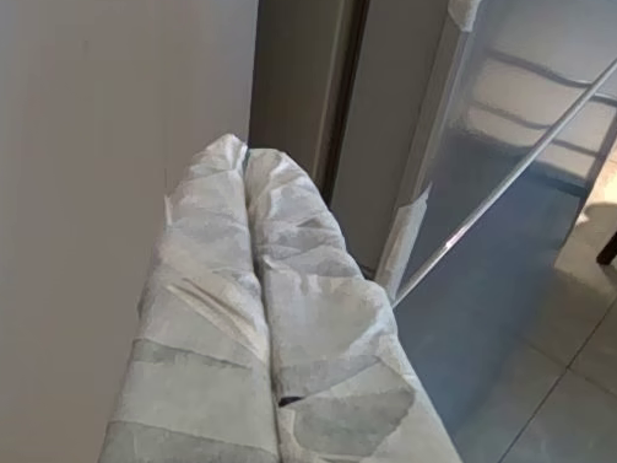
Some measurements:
Check whether the distance from the camera to the spot at pixel column 368, row 198 exceeds 100 cm.
Answer:
Nope.
What is the direct line distance between the spot at pixel column 368, row 198 and the spot at pixel column 86, row 267?
Answer:
17.1 cm.
How far away does the spot at pixel column 477, row 240 sit from the point where this was shot?
Answer:
63.7 cm.
What's the distance to the spot at pixel column 582, row 52 from the camera position?
Answer:
58.5 cm.
Of the spot at pixel column 125, row 44 and the spot at pixel column 86, row 267, is the latter farther from the camera?
Answer:
Yep.
In terms of distance from the camera, does the spot at pixel column 566, row 81 exceed the spot at pixel column 31, row 407?
Answer:
Yep.
Please compute the straight-line distance between the spot at pixel column 582, row 52 and the spot at pixel column 477, row 240.
Answer:
15.2 cm.
